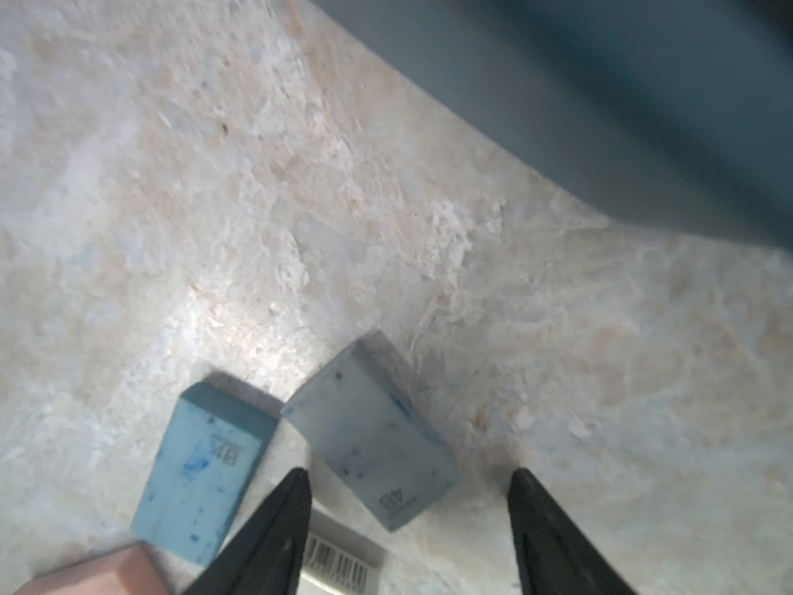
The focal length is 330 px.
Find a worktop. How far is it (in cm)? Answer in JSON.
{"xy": [214, 206], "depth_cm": 8.5}
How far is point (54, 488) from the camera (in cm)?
10.3
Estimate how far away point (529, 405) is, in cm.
9.3
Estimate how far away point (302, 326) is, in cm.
9.1
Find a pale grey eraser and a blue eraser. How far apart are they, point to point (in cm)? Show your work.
Pale grey eraser: at (375, 443), depth ≈ 8.6 cm
Blue eraser: at (199, 478), depth ≈ 9.0 cm
Difference in the image plane ≈ 4.9 cm
Depth difference = 9.0 - 8.6 = 0.4 cm
Straight-line distance = sqrt(difference in the image plane^2 + depth difference^2) = sqrt(4.9^2 + 0.4^2) = 4.9 cm
